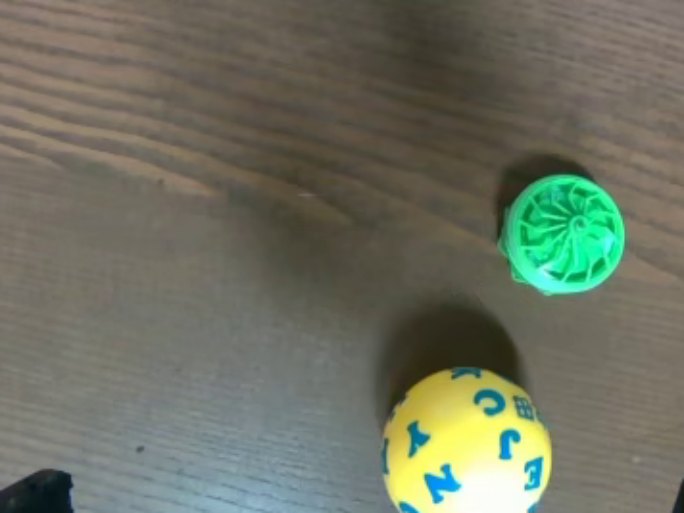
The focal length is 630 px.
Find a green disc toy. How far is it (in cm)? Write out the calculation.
Position in the image: (561, 237)
Endpoints: (502, 234), (623, 234)
Size in pixels = 623 − 502 = 121 px
Physical size ≈ 5.2 cm
Depth = focal length × physical size ÷ size in pixels = 630 × 5.2 ÷ 121 = 27.1 cm
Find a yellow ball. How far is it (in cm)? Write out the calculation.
Position in the image: (467, 444)
Endpoints: (383, 455), (550, 455)
Size in pixels = 550 − 383 = 167 px
Physical size ≈ 6.1 cm
Depth = focal length × physical size ÷ size in pixels = 630 × 6.1 ÷ 167 = 23.0 cm
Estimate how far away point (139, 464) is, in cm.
27.2
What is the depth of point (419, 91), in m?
0.299
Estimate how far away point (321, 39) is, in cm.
29.9
